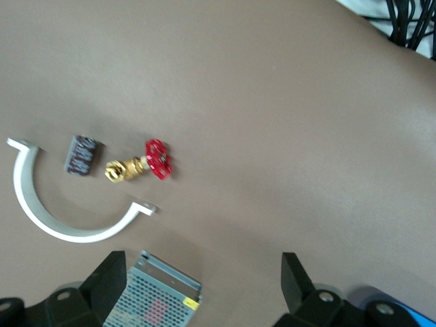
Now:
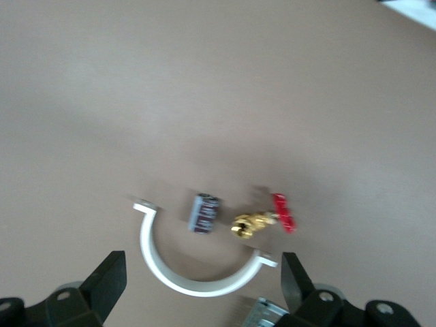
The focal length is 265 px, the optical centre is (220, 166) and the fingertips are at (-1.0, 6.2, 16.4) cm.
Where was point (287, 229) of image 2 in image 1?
[160, 176]
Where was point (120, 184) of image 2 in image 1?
[0, 122]
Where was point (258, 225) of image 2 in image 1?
[133, 170]
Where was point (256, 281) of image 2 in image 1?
[137, 231]
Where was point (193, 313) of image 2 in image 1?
[71, 262]
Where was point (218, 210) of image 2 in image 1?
[97, 154]
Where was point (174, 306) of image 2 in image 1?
[51, 254]
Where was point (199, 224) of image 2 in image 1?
[72, 164]
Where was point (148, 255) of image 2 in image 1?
[20, 193]
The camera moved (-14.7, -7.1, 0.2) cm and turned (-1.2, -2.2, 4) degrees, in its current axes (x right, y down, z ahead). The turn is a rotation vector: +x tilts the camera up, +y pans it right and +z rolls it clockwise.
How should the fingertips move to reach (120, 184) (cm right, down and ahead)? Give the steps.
Same point in image 1: (0, 122)
Lens distortion: small
Without the rotation = (0, 122) rotated by (1.2, 2.2, -4) degrees = (13, 132)
Parallax in x = 13 − 120 = -107 px
Pixels from centre = 13 − 220 = -207 px
Depth = (focal length × move right − pixels from centre × move ahead) ÷ parallax = (265 × (-14.7) − (-207) × 0.2) ÷ (-107) = (-3895.5 − (-41.4)) ÷ (-107) = -3854.1 ÷ (-107) = 36.0 cm
Right of the camera = (x − centre x) × depth ÷ focal length = (120 − 220) × 36.0 ÷ 265 = -13.6 cm
Down from the camera = (y − centre y) × depth ÷ focal length = (184 − 166) × 36.0 ÷ 265 = 2.4 cm
From the fingertips = (right, down, depth) − fingertips = (-13.6, 2.4, 36.0) − (-1.0, 6.2, 16.4) = (-12.6, -3.8, 19.6) cm
Would closing now pinch that exact spot? no
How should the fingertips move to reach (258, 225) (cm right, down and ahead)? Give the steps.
Same point in image 1: (133, 170)
Lens distortion: small
Without the rotation = (133, 170) rotated by (1.2, 2.2, -4) degrees = (144, 170)
Parallax in x = 144 − 258 = -114 px
Pixels from centre = 144 − 220 = -76 px
Depth = (focal length × move right − pixels from centre × move ahead) ÷ parallax = (265 × (-14.7) − (-76) × 0.2) ÷ (-114) = (-3895.5 − (-15.2)) ÷ (-114) = -3880.3 ÷ (-114) = 34.0 cm
Right of the camera = (x − centre x) × depth ÷ focal length = (258 − 220) × 34.0 ÷ 265 = 4.9 cm
Down from the camera = (y − centre y) × depth ÷ focal length = (225 − 166) × 34.0 ÷ 265 = 7.6 cm
From the fingertips = (right, down, depth) − fingertips = (4.9, 7.6, 34.0) − (-1.0, 6.2, 16.4) = (5.9, 1.4, 17.6) cm
Would closing now pinch that exact spot? no
